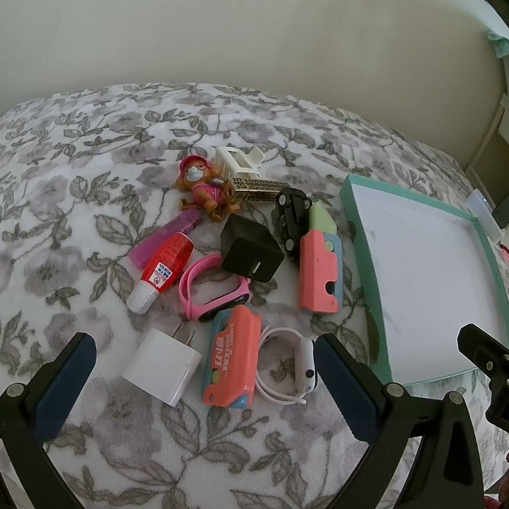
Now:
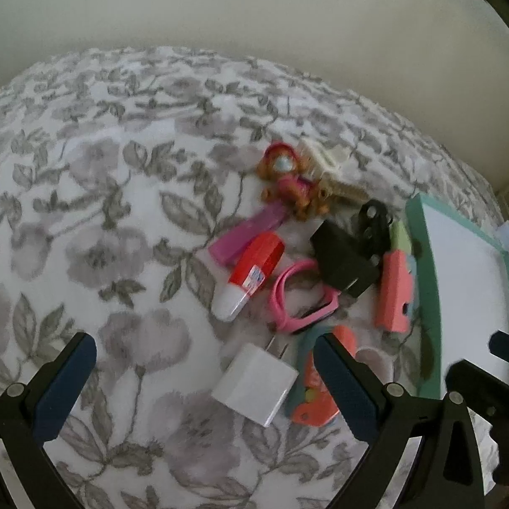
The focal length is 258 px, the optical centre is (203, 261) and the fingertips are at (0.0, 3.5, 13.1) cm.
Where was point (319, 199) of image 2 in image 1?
[228, 198]
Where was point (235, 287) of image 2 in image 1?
[146, 284]
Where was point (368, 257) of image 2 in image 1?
[283, 243]
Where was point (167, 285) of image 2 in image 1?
[96, 289]
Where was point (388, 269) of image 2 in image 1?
[304, 251]
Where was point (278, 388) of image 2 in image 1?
[181, 370]
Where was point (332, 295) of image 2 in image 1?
[241, 283]
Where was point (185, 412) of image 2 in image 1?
[109, 395]
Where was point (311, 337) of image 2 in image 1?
[216, 322]
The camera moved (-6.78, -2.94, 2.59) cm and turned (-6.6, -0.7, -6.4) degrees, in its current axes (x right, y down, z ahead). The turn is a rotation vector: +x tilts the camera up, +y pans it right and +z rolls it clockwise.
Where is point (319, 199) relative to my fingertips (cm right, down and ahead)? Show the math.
Match in image 1: (228, 198)
Lens distortion: too large to triangulate
Estimated depth ≈ 20.7 cm
Right of the camera ≈ 10.2 cm
Down from the camera ≈ -5.5 cm
From the fingertips = (right, down, depth) - fingertips = (10.2, -5.5, 20.7) - (0.0, 3.5, 13.1) = (10.2, -9.0, 7.6) cm
Between the fingers? no
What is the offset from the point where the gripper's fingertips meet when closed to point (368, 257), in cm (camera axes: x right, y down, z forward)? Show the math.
Match in image 1: (283, 243)
Lens distortion: too large to triangulate
Estimated depth ≈ 19.4 cm
Right of the camera ≈ 14.5 cm
Down from the camera ≈ -0.4 cm
From the fingertips = (right, down, depth) - fingertips = (14.5, -0.4, 19.4) - (0.0, 3.5, 13.1) = (14.5, -3.9, 6.3) cm
Between the fingers? no
